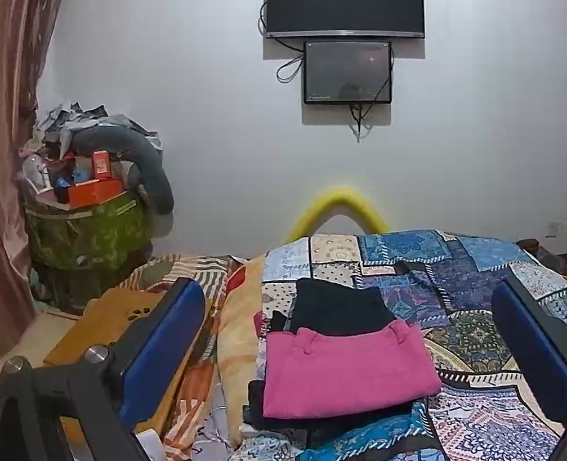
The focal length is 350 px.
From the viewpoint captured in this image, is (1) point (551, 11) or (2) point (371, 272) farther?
(1) point (551, 11)

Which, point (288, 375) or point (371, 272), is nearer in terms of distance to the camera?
point (288, 375)

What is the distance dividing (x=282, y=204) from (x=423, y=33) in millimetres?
1068

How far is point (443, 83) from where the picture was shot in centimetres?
141.5

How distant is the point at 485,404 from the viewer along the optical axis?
0.40m

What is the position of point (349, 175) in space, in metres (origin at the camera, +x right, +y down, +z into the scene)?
(0.318, -0.264, 1.628)

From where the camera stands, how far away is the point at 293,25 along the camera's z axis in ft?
4.43

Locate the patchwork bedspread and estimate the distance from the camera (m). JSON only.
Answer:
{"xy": [459, 451], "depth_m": 0.300}

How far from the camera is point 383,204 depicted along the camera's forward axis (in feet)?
5.44

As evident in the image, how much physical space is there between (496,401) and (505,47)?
1.68 meters

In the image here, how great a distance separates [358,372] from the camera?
47.9cm

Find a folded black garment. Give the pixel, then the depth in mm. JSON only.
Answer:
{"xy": [341, 307], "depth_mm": 657}

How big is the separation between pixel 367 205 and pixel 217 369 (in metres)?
1.18

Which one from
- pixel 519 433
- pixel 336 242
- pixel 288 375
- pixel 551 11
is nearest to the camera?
pixel 519 433

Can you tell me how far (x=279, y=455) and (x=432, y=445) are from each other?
233mm

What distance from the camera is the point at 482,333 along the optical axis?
550mm

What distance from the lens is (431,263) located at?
2.797 feet

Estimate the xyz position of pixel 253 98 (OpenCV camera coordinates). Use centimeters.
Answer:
(-15.9, -61.8, 155.8)

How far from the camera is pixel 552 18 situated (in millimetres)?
1179
